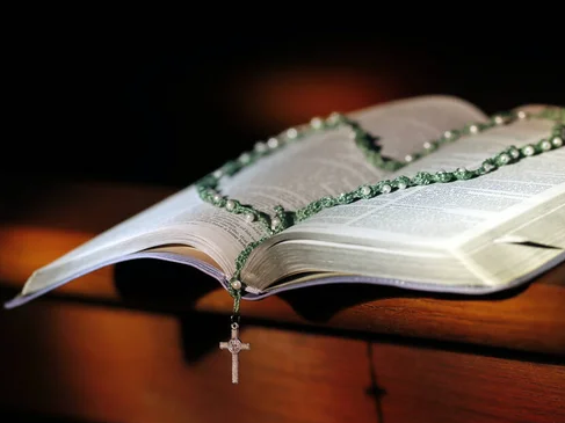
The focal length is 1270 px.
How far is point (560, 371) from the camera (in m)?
0.55
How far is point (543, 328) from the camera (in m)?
0.54
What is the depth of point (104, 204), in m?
0.71
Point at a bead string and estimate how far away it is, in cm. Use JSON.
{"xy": [377, 160], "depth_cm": 67.1}
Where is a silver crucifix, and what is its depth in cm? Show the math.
Position in the image: (234, 350)
Edges: (234, 322), (236, 383)
Size in the image = sqrt((236 - 234)^2 + (383 - 322)^2) = 61 px
Actual size: about 2.7 cm
Distance = focal length * actual size / size in the image = 1270 * 2.7 / 61 = 56.2 cm
